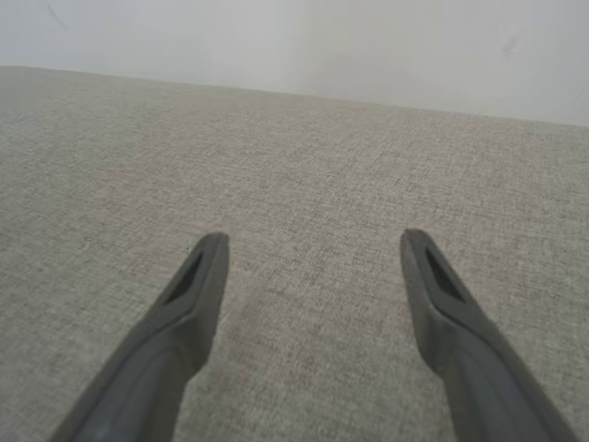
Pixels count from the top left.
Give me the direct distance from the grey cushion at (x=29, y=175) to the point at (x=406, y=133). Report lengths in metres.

0.189 meters

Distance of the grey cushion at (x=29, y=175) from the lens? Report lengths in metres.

0.216 meters

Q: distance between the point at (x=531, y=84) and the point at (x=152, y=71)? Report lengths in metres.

0.448 meters

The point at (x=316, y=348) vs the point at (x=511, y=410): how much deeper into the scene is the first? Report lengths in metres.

0.058 meters

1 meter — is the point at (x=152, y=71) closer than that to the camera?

yes

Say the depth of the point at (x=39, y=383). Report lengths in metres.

0.123 meters

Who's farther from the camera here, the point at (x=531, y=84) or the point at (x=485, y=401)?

the point at (x=531, y=84)

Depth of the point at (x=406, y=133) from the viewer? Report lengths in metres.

0.224 meters

